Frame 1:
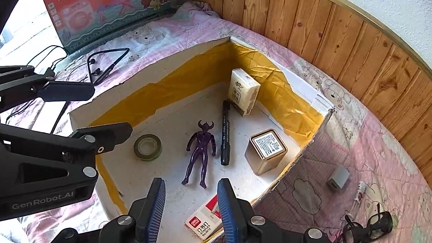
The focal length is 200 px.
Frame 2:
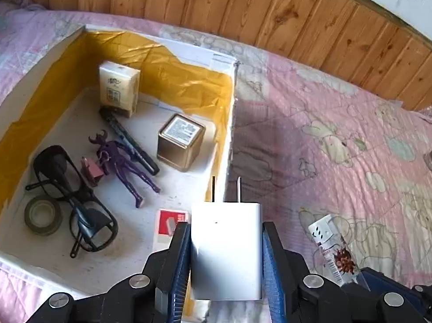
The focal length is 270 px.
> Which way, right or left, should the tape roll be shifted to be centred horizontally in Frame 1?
right
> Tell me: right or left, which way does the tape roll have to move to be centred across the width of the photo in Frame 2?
right
